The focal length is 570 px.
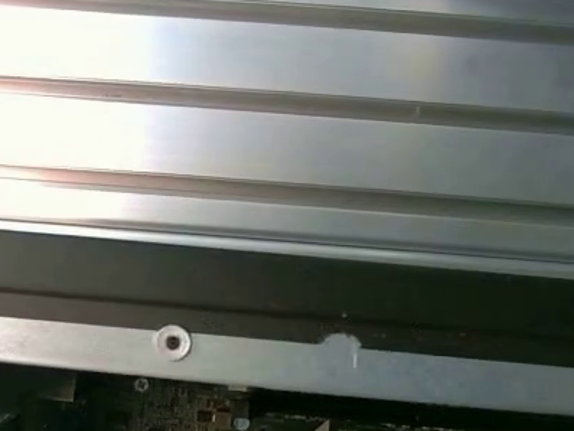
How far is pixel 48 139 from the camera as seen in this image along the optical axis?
272 millimetres

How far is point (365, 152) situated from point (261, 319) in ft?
0.63

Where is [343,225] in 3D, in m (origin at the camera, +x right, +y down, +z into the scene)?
(0.026, 0.005, 0.261)

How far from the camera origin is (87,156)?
0.27m

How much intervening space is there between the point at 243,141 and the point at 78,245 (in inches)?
7.46

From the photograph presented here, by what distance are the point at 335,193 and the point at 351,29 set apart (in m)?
0.07

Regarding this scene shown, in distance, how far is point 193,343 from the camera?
0.08 m

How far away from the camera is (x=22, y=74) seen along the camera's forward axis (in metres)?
0.27

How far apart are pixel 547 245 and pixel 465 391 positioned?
0.20m

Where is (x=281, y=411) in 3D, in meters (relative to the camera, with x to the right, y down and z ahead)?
(-0.002, 0.078, 0.222)

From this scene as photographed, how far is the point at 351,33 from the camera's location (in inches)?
10.42

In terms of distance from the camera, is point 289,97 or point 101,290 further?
point 289,97

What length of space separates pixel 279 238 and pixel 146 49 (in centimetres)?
10.5

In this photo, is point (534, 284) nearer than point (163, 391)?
Yes

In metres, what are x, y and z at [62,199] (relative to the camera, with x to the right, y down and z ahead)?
(-0.103, -0.007, 0.269)

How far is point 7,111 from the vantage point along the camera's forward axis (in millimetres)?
274

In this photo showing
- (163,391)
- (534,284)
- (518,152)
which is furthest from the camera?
(518,152)

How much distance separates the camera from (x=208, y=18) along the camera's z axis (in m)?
0.27

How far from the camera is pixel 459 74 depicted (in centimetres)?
26.0

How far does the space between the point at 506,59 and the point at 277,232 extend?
129 mm

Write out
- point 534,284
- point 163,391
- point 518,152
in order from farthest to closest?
point 518,152, point 163,391, point 534,284

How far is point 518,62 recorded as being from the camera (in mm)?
258
